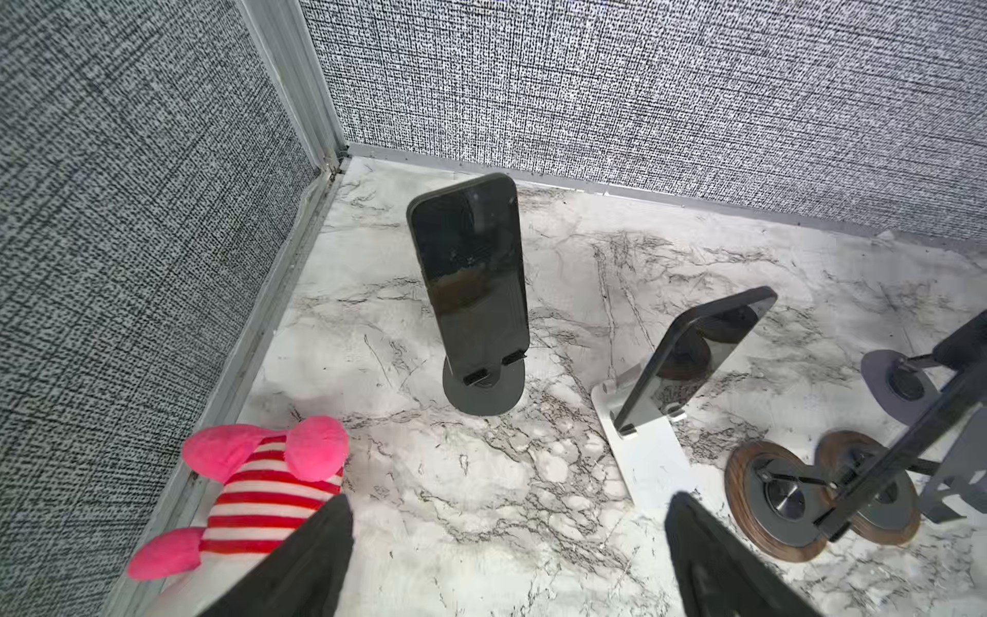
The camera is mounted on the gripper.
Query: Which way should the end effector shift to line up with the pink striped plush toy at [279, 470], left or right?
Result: left
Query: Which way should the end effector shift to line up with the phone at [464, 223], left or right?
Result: left
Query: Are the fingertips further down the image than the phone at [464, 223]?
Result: yes
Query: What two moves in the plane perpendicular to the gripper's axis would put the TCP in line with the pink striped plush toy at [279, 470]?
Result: left by 15.5 centimeters, down by 10.6 centimeters
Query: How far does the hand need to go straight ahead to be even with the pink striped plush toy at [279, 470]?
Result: about 10.8 centimeters
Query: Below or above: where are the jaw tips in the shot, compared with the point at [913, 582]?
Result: above
